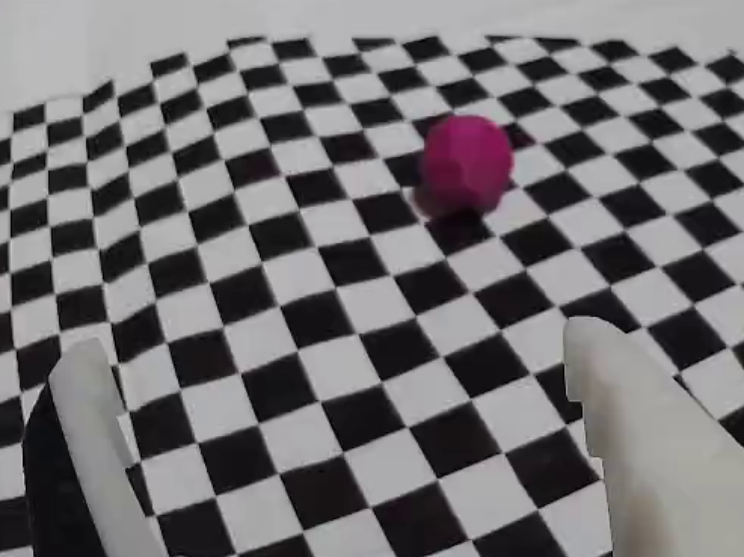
Taking the black-and-white checkered cloth located at (337, 358) as the reference point, is the pink ball to the right or to the left in the picture? Right
Based on the photo, is the pink ball narrow enough to grip with fingers that open to 4.2 cm? True or false? True
Given the black-and-white checkered cloth located at (337, 358), is the pink ball down or up from it in the picture? Up
